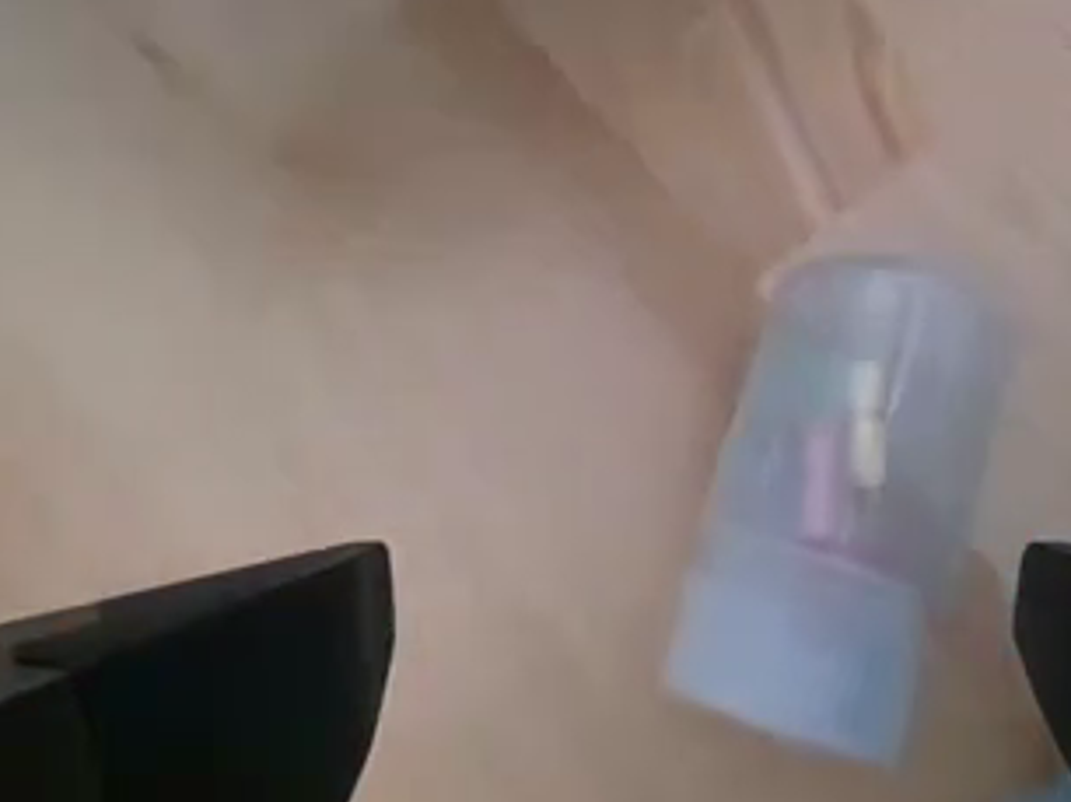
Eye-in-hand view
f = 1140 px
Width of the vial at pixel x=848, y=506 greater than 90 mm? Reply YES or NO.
NO.
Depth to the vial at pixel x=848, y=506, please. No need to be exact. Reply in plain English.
The vial at pixel x=848, y=506 is at a depth of 16 cm.
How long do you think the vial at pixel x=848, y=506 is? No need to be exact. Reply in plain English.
The actual length of the vial at pixel x=848, y=506 is close to 7 cm.
